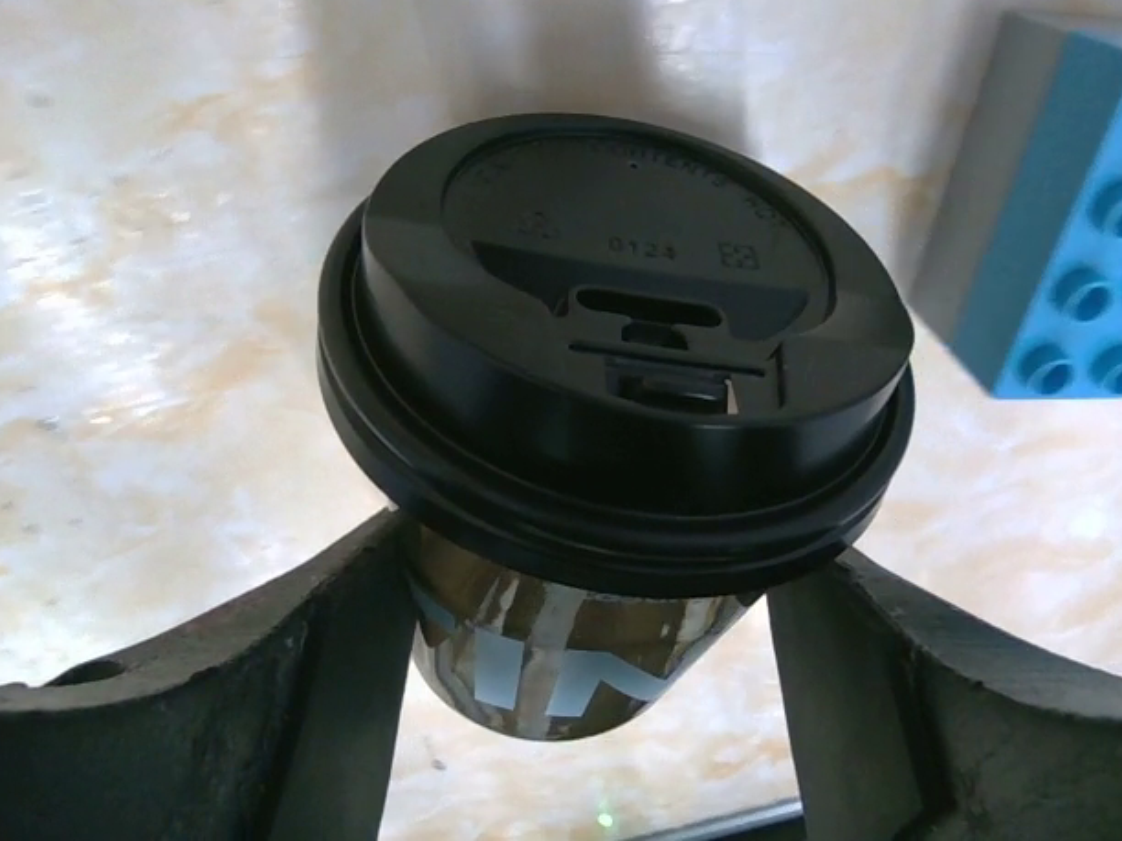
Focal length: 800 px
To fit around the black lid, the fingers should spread 3 inches.
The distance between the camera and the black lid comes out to 4 inches.
